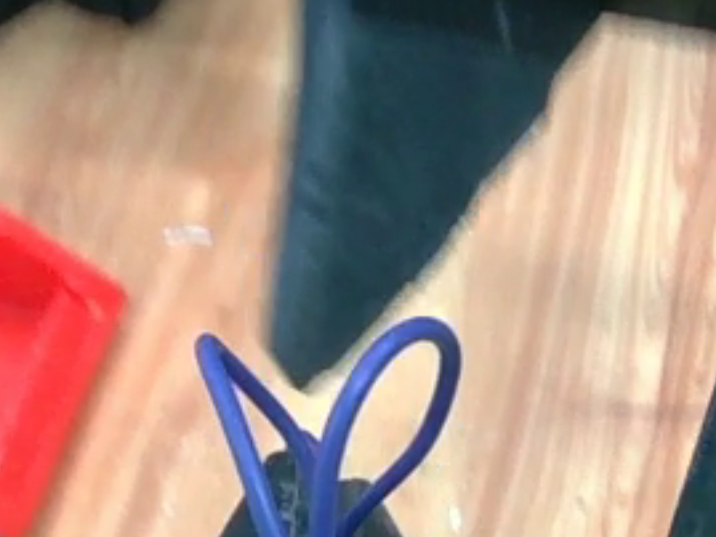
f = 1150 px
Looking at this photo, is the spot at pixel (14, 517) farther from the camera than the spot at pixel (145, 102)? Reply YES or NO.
NO
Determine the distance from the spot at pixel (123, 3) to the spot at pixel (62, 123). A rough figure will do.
7 centimetres
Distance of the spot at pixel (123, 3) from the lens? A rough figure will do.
60 centimetres
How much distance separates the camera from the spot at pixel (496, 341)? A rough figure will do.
50 centimetres
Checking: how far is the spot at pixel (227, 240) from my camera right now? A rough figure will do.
54 centimetres
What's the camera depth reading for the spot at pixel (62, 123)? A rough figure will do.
59 centimetres
